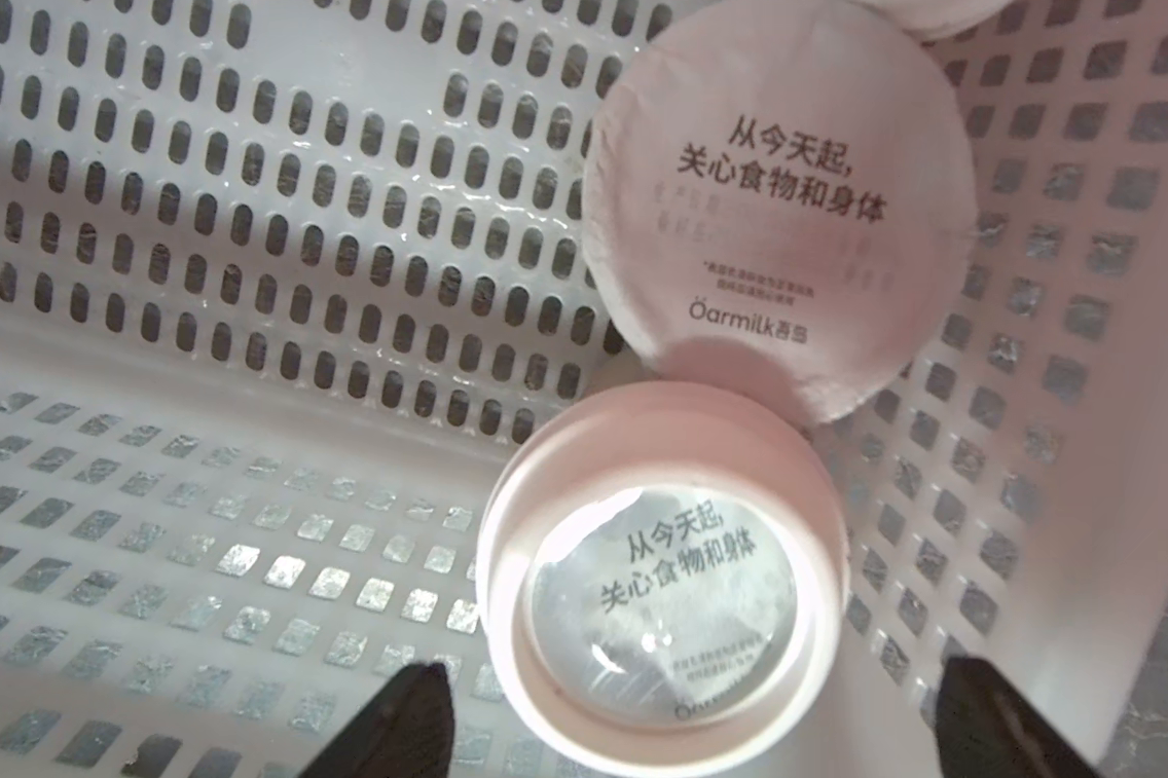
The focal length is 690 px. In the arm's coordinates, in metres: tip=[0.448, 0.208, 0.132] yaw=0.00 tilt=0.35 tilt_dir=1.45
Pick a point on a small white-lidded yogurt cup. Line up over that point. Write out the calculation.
Small white-lidded yogurt cup: at (659, 535)
Where the gripper would land: (679, 553)
Offset right in the picture ≈ -0.004 m
Offset up in the picture ≈ 0.003 m
Picture right, in the arm's axes = (cos(yaw), sin(yaw)) = (cos(0.00), sin(0.00)) = (1.000, 0.000)
Picture up, in the arm's axes = (-sin(yaw), cos(yaw)) = (0.000, 1.000)
Move = offset right × picture right + offset up × picture up = -0.004 × (1.000, 0.000) + 0.003 × (0.000, 1.000) = (-0.004, 0.003) m
New position = tip + move = (0.448, 0.208) + (-0.004, 0.003) = (0.444, 0.211) m
Length of the move = √((-0.004)² + 0.003²) = 0.005 m
Already lined up (within 0.02 m)? 0.005 < 0.02, so yes
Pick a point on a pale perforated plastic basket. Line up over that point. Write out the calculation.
Pale perforated plastic basket: at (186, 4)
Where the gripper would land: (679, 553)
Offset right in the picture ≈ -0.127 m
Offset up in the picture ≈ 0.113 m
Picture right, in the arm's axes = (cos(yaw), sin(yaw)) = (cos(0.00), sin(0.00)) = (1.000, 0.000)
Picture up, in the arm's axes = (-sin(yaw), cos(yaw)) = (0.000, 1.000)
Move = offset right × picture right + offset up × picture up = -0.127 × (1.000, 0.000) + 0.113 × (0.000, 1.000) = (-0.127, 0.113) m
New position = tip + move = (0.448, 0.208) + (-0.127, 0.113) = (0.321, 0.321) m
Length of the move = √((-0.127)² + 0.113²) = 0.170 m
Already lined up (within 0.02 m)? 0.170 ≥ 0.02, so no
